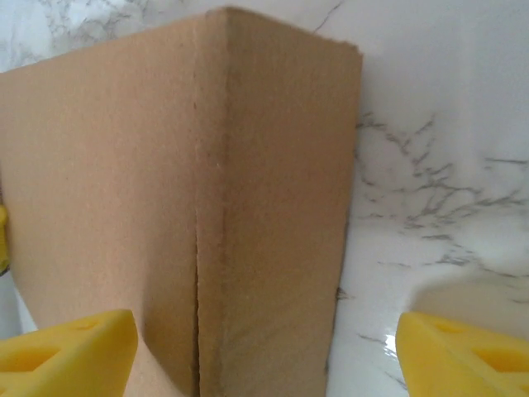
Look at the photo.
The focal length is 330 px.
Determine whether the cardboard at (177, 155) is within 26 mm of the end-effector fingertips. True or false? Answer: False
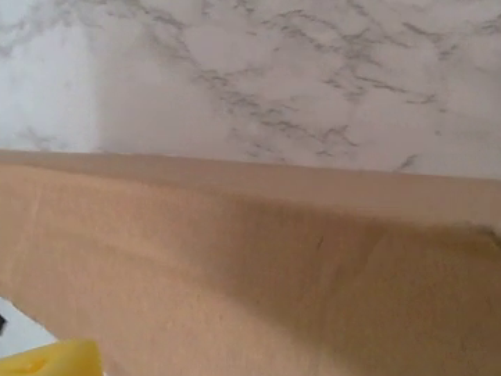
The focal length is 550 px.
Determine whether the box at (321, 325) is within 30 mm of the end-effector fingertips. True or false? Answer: True
